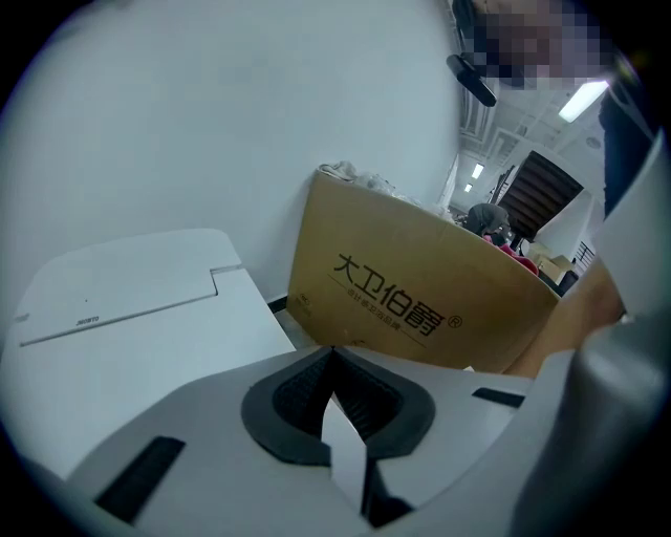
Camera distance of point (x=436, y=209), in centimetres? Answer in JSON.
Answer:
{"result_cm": 39.2}
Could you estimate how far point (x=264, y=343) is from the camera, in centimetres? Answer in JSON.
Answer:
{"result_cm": 14.1}
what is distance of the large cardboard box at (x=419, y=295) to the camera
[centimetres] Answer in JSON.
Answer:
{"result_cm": 34.5}
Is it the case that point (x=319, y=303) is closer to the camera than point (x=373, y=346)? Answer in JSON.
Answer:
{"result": false}
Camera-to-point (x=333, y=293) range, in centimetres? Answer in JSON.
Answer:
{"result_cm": 52.7}
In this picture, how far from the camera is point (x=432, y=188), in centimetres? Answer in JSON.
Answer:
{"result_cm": 193.0}
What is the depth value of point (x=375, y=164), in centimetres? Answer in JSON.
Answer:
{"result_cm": 70.4}
